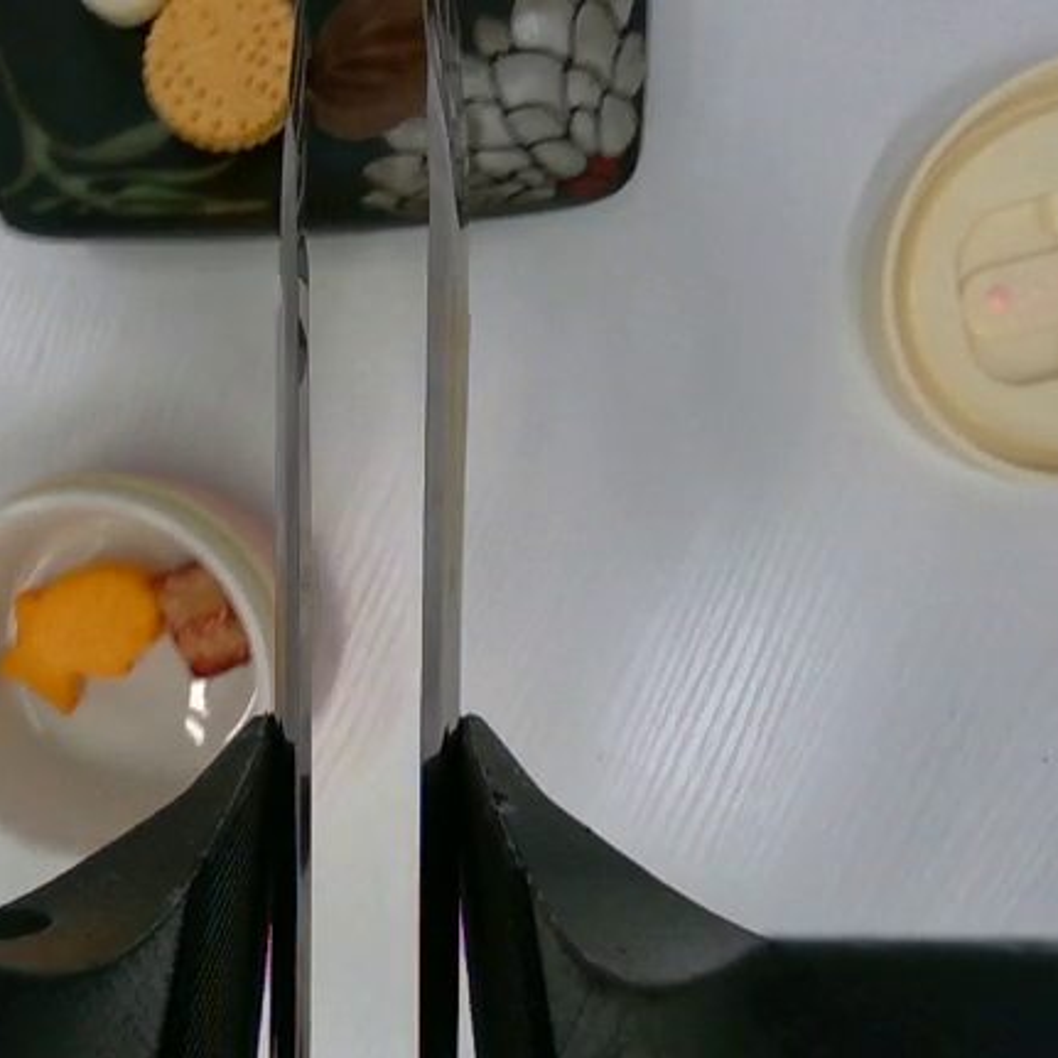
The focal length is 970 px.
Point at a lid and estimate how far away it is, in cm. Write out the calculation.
Location: (1024, 300)
Edges: (1023, 74), (1023, 467)
Size in the image = 467 - 74 = 393 px
Real size ≈ 10.7 cm
Distance = focal length · real size / size in the image = 970 · 10.7 / 393 = 26.4 cm
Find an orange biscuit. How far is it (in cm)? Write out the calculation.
Location: (219, 55)
Edges: (146, 76), (288, 76)
Size in the image = 288 - 146 = 142 px
Real size ≈ 4.2 cm
Distance = focal length · real size / size in the image = 970 · 4.2 / 142 = 28.7 cm
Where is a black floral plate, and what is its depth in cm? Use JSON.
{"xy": [82, 160], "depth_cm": 28.6}
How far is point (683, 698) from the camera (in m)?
0.306
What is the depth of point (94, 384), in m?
0.312
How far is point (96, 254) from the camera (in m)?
0.306
